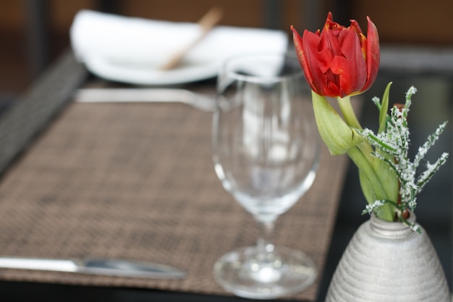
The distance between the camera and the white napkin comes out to 137.5 cm.
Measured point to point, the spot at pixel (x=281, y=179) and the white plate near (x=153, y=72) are 36.4 cm apart.
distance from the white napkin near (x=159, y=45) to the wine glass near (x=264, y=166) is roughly 41.1 cm
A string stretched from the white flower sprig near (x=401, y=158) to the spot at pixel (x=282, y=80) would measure 18.8 cm.
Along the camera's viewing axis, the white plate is 132.6 cm out.
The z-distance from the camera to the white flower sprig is 81.9 cm.
